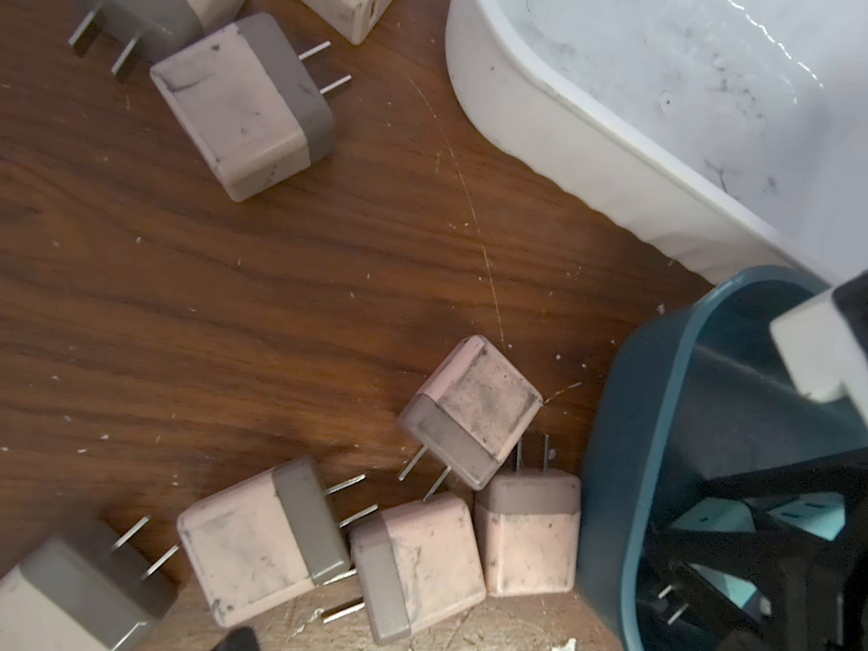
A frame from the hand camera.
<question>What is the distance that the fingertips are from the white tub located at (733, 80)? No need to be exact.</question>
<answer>Right now, the white tub located at (733, 80) is 29 cm from the gripper tips.</answer>
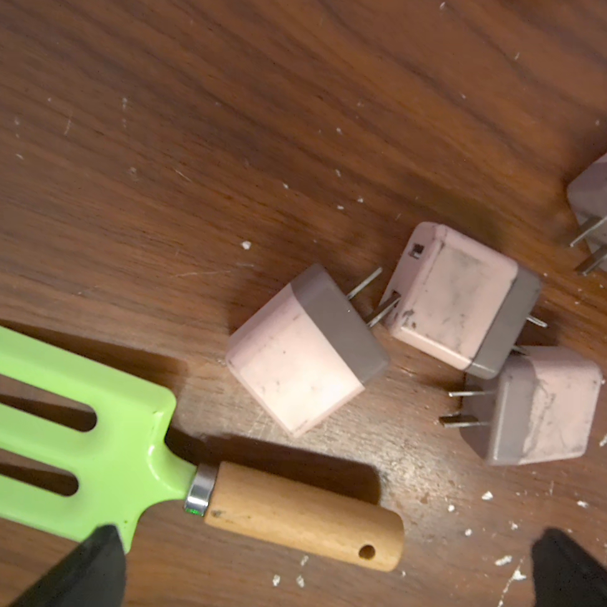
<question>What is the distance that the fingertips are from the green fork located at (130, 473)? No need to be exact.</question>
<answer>Right now, the green fork located at (130, 473) is 9 cm from the gripper tips.</answer>
